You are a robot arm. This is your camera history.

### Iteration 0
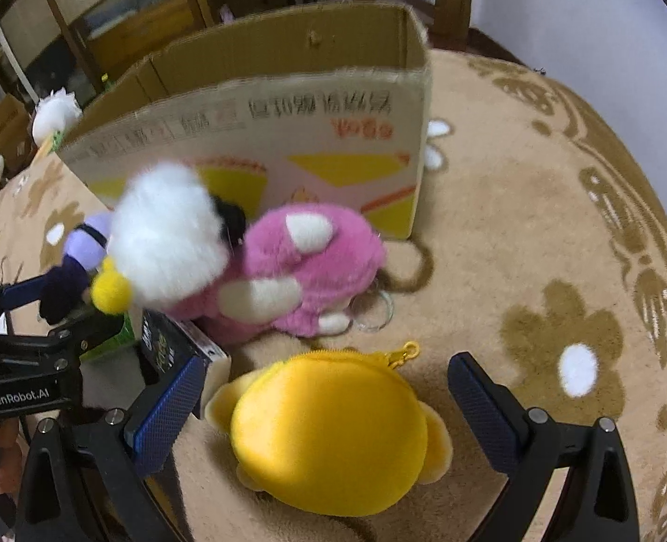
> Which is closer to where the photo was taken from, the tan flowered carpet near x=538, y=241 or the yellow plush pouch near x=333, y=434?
the yellow plush pouch
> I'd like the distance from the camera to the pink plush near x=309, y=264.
about 0.124 m
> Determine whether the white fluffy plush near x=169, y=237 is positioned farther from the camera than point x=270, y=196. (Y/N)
N

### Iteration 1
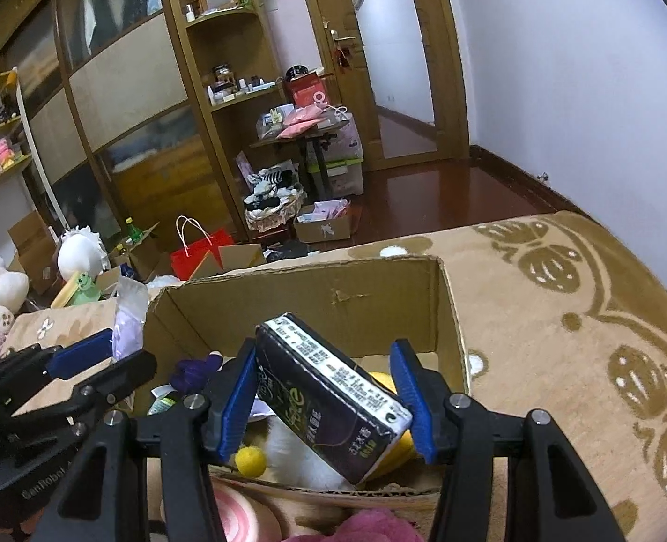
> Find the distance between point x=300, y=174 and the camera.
about 1.492 m
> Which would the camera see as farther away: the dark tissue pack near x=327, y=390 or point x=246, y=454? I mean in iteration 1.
point x=246, y=454
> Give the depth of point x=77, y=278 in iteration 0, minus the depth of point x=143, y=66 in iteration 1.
-0.680 m
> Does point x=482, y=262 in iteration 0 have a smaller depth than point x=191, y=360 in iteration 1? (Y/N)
Y
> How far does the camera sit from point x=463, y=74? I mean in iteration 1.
about 1.442 m
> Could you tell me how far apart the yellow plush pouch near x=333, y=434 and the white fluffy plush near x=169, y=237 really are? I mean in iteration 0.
about 0.096 m
